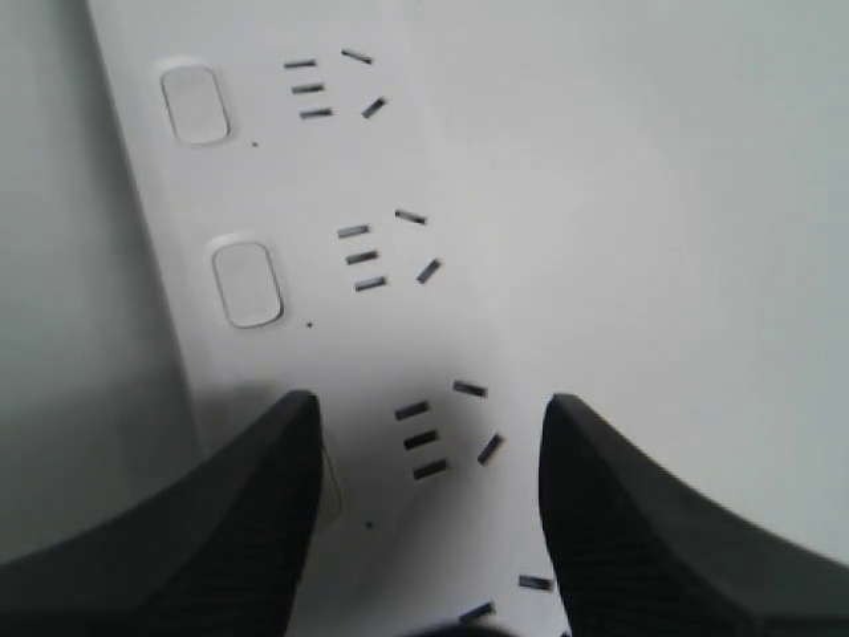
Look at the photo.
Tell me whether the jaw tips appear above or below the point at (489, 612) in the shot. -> above
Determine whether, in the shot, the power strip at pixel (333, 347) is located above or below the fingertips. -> above
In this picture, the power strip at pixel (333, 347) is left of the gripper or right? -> left
